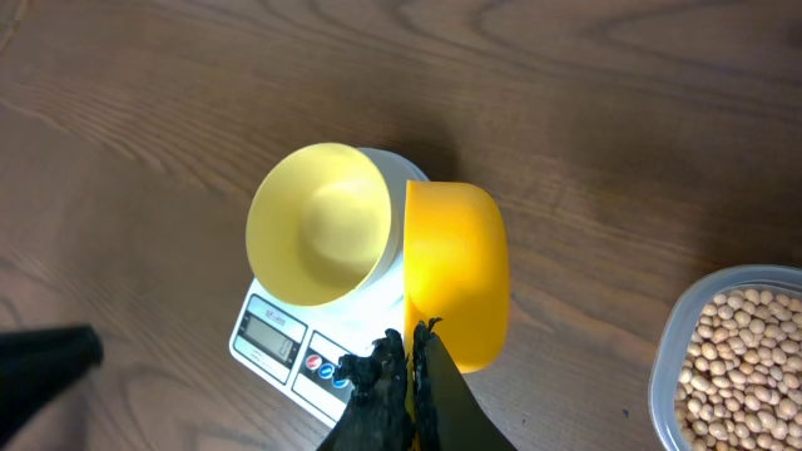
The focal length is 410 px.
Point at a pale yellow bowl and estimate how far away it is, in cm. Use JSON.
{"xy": [318, 214], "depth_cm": 33.6}
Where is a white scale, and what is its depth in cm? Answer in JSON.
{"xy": [291, 340], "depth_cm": 34.5}
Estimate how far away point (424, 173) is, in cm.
36.0
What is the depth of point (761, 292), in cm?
21.1
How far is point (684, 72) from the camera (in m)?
0.30
